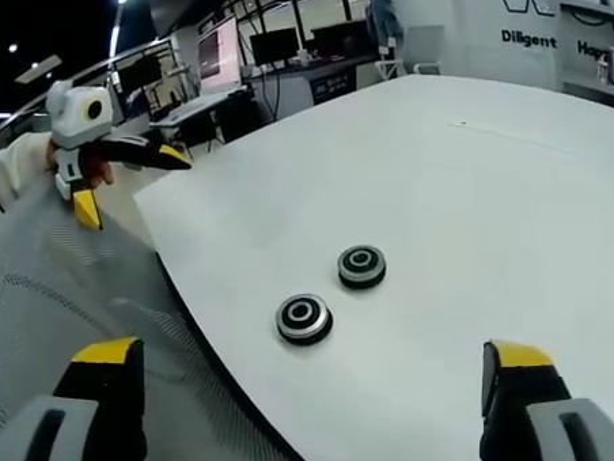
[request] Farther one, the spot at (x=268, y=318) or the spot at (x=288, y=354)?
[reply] The spot at (x=268, y=318).
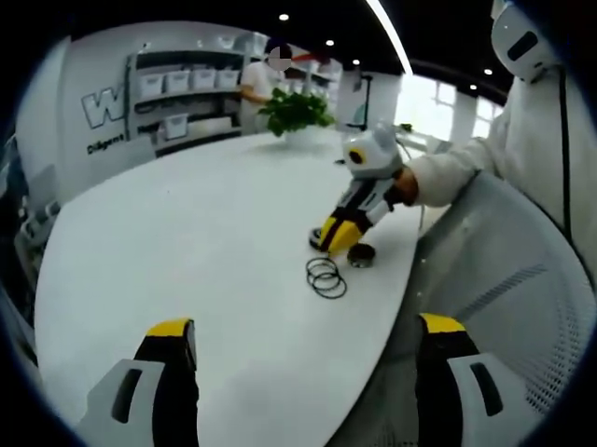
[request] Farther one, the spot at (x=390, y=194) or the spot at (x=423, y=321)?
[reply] The spot at (x=390, y=194).
